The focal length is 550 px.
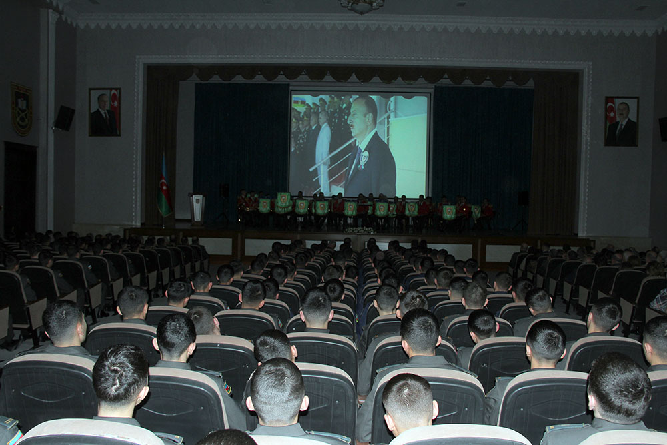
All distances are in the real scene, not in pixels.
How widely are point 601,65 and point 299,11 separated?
22.5ft

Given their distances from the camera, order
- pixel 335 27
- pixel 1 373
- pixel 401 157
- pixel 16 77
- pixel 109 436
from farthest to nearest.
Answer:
pixel 401 157, pixel 335 27, pixel 16 77, pixel 1 373, pixel 109 436

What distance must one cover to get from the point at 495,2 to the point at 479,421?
426 inches

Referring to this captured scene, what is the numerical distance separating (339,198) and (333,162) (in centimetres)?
292

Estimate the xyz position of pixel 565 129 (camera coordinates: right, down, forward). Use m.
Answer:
(5.91, -2.37, 13.98)

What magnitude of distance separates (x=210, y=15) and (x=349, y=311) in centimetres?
1023

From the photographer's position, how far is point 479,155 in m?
17.4

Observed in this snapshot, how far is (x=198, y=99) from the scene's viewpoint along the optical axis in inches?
687

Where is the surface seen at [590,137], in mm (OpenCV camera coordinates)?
(5865, -1932, 12500)

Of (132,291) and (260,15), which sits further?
(260,15)

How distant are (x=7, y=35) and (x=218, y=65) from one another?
4365mm

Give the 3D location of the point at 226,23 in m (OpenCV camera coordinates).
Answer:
(-2.41, -4.50, 12.36)

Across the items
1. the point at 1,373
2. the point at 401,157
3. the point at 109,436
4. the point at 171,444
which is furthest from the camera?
the point at 401,157

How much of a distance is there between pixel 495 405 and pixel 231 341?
49.1 inches

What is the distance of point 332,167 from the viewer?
16.6 meters

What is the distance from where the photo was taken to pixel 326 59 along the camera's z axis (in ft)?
40.8

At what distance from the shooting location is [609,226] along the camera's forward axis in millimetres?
12555

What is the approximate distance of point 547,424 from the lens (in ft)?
7.13

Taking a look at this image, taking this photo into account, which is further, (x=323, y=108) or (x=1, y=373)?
(x=323, y=108)

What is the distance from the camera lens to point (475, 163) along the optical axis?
1742 centimetres

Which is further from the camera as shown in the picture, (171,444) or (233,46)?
(233,46)

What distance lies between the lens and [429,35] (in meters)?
12.3

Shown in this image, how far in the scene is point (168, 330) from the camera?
2.44 metres
